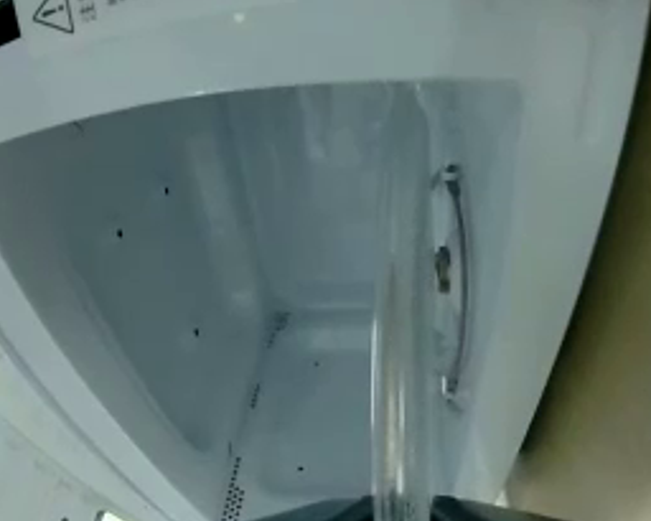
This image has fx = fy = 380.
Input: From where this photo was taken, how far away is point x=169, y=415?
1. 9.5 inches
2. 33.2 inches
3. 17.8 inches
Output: 1. 9.5 inches
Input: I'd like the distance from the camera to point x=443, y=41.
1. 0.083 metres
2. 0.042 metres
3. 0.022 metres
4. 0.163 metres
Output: 1. 0.083 metres
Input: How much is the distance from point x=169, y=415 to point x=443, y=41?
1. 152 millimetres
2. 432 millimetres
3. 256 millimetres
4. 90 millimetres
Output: 3. 256 millimetres
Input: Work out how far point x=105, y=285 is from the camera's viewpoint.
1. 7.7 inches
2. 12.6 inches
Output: 1. 7.7 inches
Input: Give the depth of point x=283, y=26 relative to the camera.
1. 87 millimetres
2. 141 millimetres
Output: 1. 87 millimetres
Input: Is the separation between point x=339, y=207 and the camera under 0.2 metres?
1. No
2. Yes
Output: 1. No
